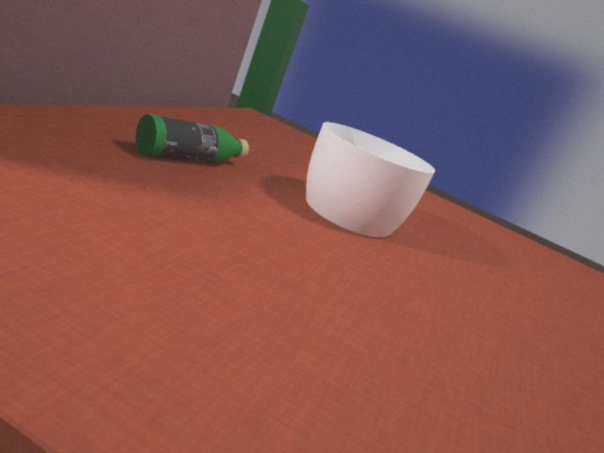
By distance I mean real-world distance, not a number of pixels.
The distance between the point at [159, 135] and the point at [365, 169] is 10.9 inches.
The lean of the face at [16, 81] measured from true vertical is 0°.
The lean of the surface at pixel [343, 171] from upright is 3°.
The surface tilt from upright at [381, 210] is 10°.
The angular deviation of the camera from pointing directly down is 70°.
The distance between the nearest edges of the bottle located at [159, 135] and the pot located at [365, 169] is 3.9 inches.
